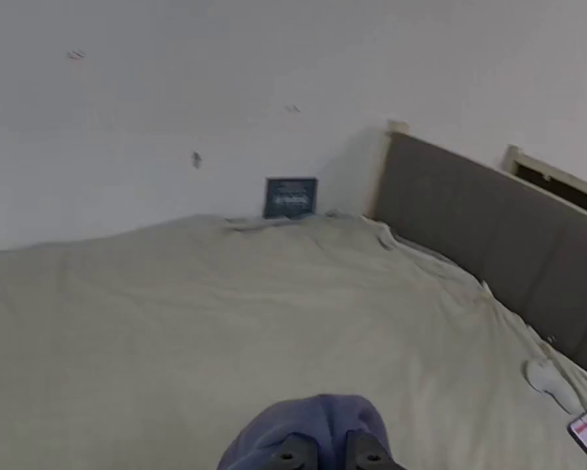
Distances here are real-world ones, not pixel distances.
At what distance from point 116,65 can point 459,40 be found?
1.15 m

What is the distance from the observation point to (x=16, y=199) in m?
0.83

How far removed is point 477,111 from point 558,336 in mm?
1081

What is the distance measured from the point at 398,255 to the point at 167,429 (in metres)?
0.71

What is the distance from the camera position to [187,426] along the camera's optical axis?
0.45m

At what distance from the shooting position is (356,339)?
2.133ft

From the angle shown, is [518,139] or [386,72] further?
[518,139]

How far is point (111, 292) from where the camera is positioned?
70.6 cm

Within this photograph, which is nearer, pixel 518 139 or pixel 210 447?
pixel 210 447

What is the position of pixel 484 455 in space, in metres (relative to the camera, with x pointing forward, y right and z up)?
(0.434, 0.276, -0.323)

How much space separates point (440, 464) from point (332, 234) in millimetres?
736

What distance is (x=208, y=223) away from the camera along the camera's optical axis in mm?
1070

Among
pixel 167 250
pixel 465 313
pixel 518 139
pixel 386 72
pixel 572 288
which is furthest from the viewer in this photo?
pixel 518 139

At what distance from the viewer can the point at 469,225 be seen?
0.86m

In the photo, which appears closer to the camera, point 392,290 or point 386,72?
point 392,290

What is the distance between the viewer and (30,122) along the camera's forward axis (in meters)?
0.78

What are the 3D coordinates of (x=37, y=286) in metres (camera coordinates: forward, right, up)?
(0.688, -0.557, -0.095)

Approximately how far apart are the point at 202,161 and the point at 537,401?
3.279 feet

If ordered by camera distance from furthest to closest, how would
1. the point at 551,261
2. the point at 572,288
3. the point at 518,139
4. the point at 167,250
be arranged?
the point at 518,139
the point at 167,250
the point at 551,261
the point at 572,288

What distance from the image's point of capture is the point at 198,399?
0.49 m

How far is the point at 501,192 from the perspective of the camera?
2.542ft

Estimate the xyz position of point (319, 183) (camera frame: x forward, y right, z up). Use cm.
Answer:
(123.2, 8.4, 17.2)

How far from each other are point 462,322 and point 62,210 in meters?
1.03
